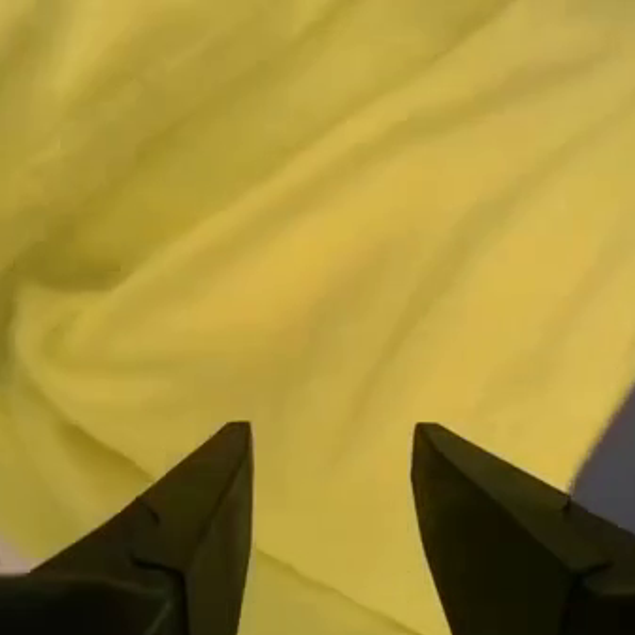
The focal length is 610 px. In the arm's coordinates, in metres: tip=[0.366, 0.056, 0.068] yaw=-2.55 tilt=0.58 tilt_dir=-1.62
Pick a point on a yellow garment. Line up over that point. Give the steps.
Yellow garment: at (87, 227)
Going straight down, the gripper lands at: (242, 436)
Error right in the image ~ -0.043 m
Error up in the image ~ 0.056 m
Image right, in the arm's axes = (cos(yaw), sin(yaw)) = (cos(-2.55), sin(-2.55)) = (-0.830, -0.558)
Image up, in the arm's axes = (-sin(yaw), cos(yaw)) = (0.558, -0.830)
Move = error right * image right + error up * image up = -0.043 * (-0.830, -0.558) + 0.056 * (0.558, -0.830) = (0.067, -0.022) m
Goal = tip + move = (0.366, 0.056) + (0.067, -0.022) = (0.433, 0.034) m
Distance to move = sqrt(0.067**2 + (-0.022)**2) = 0.071 m
Lined up before moving (within 0.02 m)? 0.071 >= 0.02, so no
